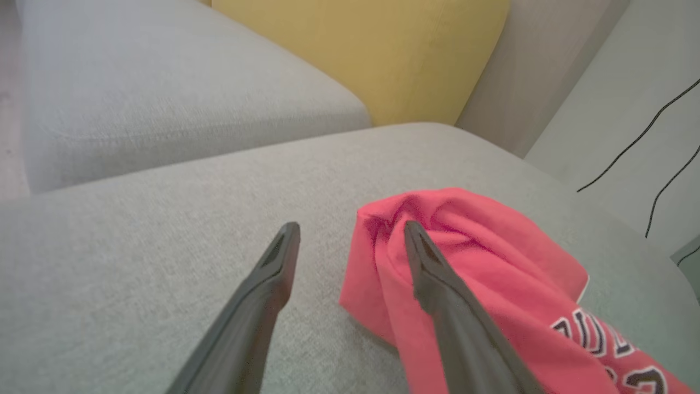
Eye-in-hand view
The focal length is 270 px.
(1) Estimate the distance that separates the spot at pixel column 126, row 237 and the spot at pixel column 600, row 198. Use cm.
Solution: In the real scene, the spot at pixel column 126, row 237 and the spot at pixel column 600, row 198 are separated by 111.5 cm, point to point.
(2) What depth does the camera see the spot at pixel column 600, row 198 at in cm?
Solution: The spot at pixel column 600, row 198 lies at roughly 79.9 cm from the camera.
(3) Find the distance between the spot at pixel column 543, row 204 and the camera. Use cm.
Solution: The photo places the spot at pixel column 543, row 204 at a depth of 37.9 cm.
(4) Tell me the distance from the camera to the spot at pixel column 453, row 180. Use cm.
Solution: From the look of it, the spot at pixel column 453, row 180 is 34.3 cm from the camera.
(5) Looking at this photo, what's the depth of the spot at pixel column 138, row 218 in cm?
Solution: The spot at pixel column 138, row 218 appears at a camera distance of 17.5 cm.
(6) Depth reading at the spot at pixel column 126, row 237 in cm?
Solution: Looking through the camera, the spot at pixel column 126, row 237 is about 16.2 cm away.
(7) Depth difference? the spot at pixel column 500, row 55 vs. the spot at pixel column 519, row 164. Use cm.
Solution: With the spot at pixel column 519, row 164 set to zero depth, the spot at pixel column 500, row 55 sits at 19.1 cm.
